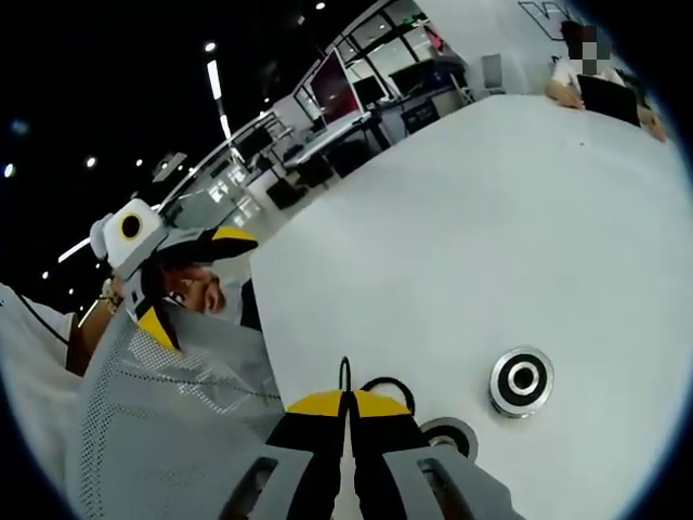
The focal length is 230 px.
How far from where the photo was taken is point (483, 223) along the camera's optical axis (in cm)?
21.1

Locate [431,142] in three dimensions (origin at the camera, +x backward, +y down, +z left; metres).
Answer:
(-0.459, -0.327, -0.200)

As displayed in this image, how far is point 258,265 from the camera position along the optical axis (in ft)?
1.471

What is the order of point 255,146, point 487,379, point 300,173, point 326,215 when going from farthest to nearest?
point 300,173
point 255,146
point 326,215
point 487,379

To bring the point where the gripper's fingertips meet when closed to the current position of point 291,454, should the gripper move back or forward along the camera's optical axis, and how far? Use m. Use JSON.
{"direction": "back", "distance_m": 0.076}

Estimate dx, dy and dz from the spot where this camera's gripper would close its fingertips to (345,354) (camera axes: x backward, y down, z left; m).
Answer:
(-0.069, 0.006, 0.006)

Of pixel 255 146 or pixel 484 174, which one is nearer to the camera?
pixel 484 174

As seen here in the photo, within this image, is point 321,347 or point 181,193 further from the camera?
point 181,193

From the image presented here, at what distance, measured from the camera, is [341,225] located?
369 millimetres

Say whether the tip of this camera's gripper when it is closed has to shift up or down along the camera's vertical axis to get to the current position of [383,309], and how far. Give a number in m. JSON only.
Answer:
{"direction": "up", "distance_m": 0.032}

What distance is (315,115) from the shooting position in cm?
397.0

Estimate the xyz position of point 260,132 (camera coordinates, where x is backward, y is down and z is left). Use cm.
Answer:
(-256.9, -202.6, 123.2)

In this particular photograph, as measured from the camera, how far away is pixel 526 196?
0.198m

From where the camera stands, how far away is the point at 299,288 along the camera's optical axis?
1.006ft

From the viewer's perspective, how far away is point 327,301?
0.845ft

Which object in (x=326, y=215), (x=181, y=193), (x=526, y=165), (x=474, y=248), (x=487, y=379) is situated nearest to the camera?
(x=487, y=379)

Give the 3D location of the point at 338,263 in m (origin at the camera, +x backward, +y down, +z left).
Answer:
(-0.299, -0.018, 0.013)

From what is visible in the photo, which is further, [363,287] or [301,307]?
[301,307]

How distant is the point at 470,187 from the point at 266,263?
0.378 m

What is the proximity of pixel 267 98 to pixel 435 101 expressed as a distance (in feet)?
12.166

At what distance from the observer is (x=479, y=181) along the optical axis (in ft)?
0.864

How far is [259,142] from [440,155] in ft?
10.261

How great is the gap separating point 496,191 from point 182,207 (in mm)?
5444

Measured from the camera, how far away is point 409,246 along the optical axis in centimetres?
24.9

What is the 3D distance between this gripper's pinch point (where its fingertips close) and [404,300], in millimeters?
99

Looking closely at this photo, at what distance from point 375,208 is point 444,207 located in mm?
121

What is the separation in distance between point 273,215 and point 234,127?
2.487m
